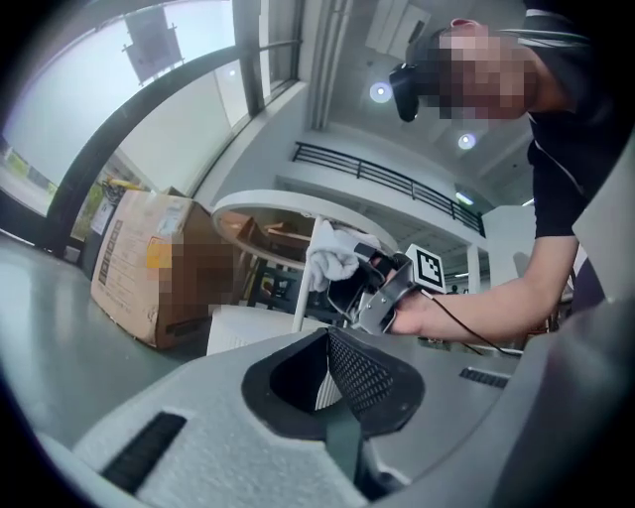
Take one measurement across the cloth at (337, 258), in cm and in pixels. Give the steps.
Physical size ≈ 8.3 cm
Opposite edges: (315, 235), (352, 274)
Size in pixels = √((352 − 315)² + (274 − 235)²) = 54 px
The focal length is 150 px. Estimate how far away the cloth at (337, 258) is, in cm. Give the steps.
Distance = focal length × physical size / size in pixels = 150 × 8.3 / 54 = 23.1 cm
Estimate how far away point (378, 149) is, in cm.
370.4
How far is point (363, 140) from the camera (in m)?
3.73
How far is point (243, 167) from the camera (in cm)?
160.0
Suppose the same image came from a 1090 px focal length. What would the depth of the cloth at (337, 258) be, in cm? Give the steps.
Distance = focal length × physical size / size in pixels = 1090 × 8.3 / 54 = 167.5 cm
